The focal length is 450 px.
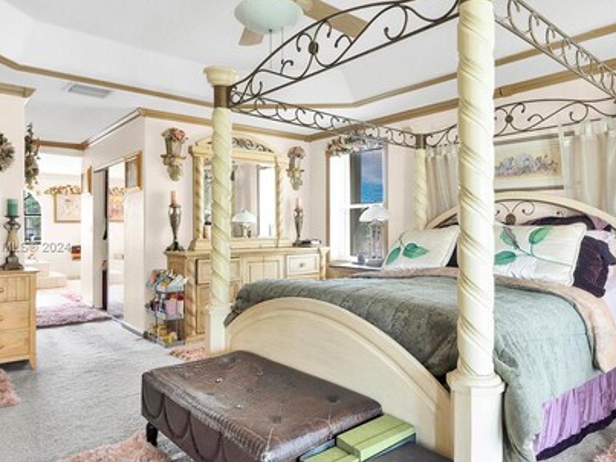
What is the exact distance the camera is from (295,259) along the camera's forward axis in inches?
207

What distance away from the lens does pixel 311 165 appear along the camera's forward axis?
19.7 ft

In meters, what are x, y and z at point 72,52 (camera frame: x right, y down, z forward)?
(-1.83, -1.40, 3.90)

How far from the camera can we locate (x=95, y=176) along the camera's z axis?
6675mm

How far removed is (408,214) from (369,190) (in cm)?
84

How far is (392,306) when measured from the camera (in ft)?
6.52

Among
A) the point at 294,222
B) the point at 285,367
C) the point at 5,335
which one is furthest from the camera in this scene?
the point at 294,222

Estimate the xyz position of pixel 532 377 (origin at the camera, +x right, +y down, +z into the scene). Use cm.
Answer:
(85, 55, 160)

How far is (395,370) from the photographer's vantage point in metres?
1.76

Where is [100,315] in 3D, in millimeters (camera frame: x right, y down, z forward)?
(-2688, 1130, 6309)

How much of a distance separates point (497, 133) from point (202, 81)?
2.75m

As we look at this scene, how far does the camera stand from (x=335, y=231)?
18.8ft

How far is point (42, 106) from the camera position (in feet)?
16.5

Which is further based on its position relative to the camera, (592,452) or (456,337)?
(592,452)

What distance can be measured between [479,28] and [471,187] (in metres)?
0.53

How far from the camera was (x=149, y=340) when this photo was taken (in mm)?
4958

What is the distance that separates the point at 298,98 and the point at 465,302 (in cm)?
375

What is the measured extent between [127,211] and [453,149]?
3.79m

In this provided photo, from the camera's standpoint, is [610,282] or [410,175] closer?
[610,282]

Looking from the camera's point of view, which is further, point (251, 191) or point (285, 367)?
point (251, 191)

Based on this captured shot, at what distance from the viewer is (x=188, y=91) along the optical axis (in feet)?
14.7

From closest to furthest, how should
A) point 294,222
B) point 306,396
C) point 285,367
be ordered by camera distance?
point 306,396 → point 285,367 → point 294,222

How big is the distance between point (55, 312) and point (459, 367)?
640 cm
